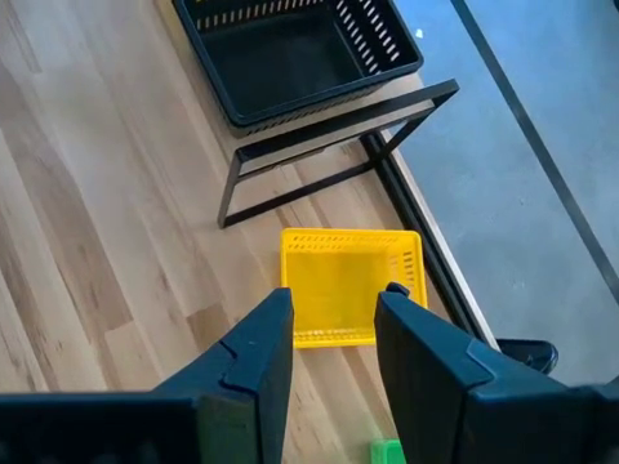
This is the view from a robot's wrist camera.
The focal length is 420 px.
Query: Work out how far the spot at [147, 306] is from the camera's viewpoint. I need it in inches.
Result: 15.8 in, roughly.
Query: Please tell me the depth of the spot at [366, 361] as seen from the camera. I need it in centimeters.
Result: Roughly 45.5 cm.
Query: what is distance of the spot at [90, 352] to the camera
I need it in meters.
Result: 0.377 m, roughly.
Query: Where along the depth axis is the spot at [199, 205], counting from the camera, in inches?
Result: Somewhere near 17.5 in.
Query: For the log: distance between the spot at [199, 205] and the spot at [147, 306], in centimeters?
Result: Estimated: 11.6 cm.
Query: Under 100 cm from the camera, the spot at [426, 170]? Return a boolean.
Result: false
